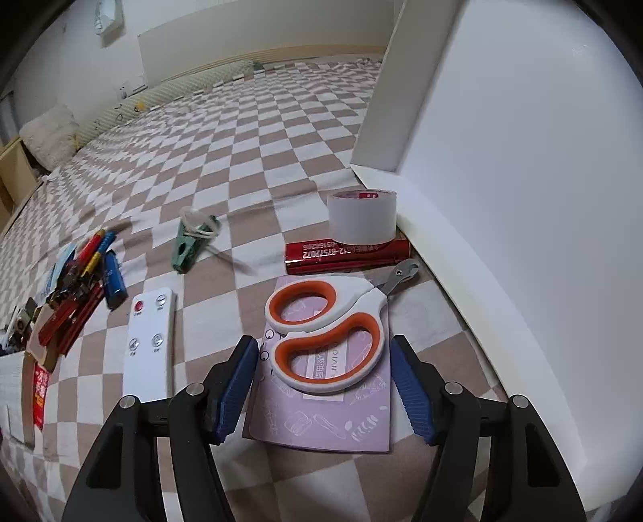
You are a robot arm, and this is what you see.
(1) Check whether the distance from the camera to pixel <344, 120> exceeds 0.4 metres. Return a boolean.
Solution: false
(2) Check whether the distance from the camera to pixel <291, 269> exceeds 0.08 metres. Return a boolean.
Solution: true
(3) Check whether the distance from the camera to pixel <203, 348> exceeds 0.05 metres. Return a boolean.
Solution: true
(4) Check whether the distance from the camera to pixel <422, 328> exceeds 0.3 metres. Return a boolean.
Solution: false
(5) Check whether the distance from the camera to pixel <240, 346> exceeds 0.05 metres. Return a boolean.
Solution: true
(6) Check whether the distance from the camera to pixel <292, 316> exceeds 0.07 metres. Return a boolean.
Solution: true
